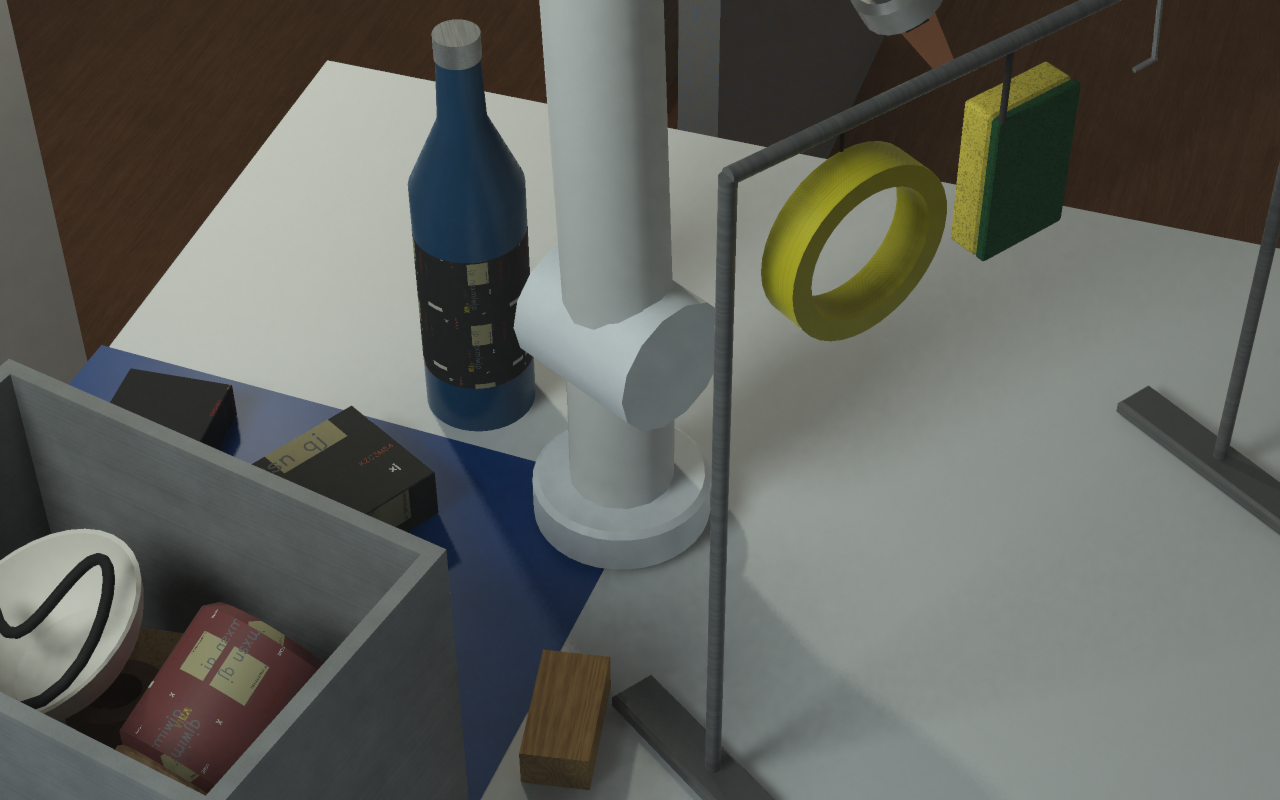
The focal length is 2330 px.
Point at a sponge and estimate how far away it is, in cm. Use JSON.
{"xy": [1014, 161], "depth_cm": 121.5}
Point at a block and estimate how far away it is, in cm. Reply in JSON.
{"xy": [565, 720], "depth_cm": 138.1}
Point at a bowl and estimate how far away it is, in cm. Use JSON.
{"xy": [68, 618], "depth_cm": 130.3}
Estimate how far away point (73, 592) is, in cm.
130.5
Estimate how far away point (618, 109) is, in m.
1.28
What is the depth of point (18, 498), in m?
1.37
